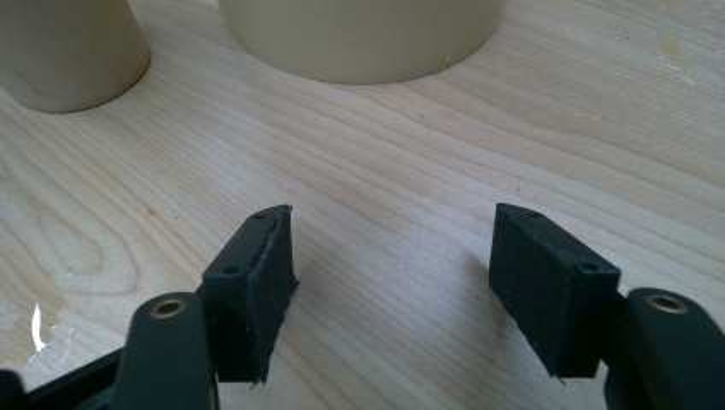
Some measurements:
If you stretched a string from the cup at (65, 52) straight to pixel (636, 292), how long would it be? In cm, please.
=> roughly 17.0 cm
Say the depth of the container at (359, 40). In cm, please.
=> roughly 13.4 cm
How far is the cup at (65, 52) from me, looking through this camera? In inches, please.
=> roughly 4.9 in
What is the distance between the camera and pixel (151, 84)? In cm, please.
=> roughly 14.9 cm
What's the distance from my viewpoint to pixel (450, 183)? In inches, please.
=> roughly 4.9 in
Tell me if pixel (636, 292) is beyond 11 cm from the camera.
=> no
